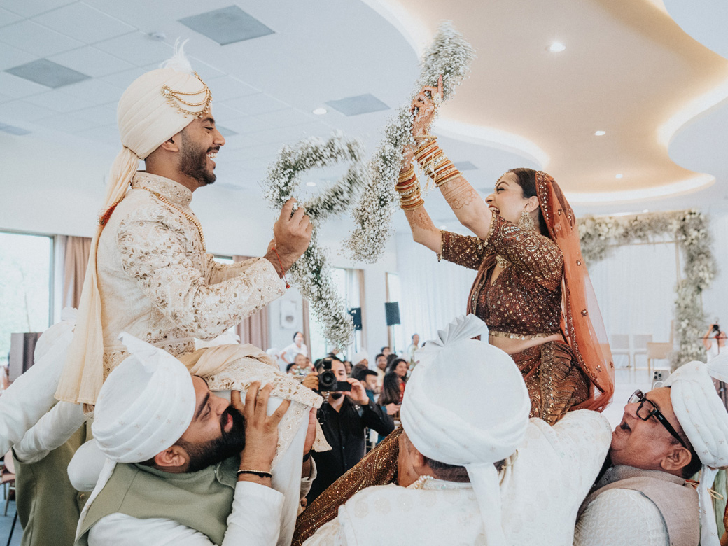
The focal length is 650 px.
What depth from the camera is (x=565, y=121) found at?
8204 millimetres

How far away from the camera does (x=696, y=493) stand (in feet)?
5.63

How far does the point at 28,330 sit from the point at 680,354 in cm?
1015

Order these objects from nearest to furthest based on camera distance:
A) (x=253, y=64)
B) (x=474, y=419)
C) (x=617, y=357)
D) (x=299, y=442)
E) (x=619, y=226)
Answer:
(x=474, y=419), (x=299, y=442), (x=253, y=64), (x=619, y=226), (x=617, y=357)

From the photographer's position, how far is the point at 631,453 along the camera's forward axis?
5.73 ft

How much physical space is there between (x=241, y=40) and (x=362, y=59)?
106 centimetres

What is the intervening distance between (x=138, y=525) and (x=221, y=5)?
4114 mm

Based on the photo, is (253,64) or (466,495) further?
(253,64)

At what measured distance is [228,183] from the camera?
1029cm

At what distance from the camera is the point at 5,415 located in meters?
1.57

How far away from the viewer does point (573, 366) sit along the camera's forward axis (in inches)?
79.0

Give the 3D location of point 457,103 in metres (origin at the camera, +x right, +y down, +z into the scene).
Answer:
(1.08, -1.96, 7.56)

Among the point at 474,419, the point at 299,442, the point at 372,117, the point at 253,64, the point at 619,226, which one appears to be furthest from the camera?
the point at 619,226

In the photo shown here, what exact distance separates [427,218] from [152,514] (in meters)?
1.46

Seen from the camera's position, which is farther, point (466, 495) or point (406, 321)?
point (406, 321)

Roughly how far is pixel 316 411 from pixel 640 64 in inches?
241

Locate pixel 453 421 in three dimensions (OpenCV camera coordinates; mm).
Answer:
(169, 282, 1239)

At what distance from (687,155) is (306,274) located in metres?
8.41

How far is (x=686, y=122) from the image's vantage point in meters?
7.69

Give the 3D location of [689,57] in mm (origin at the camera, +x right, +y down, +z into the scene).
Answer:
(3145, -2091, 6355)

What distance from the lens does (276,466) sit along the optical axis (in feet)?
4.96

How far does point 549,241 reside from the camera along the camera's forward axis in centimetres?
203

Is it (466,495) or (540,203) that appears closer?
(466,495)
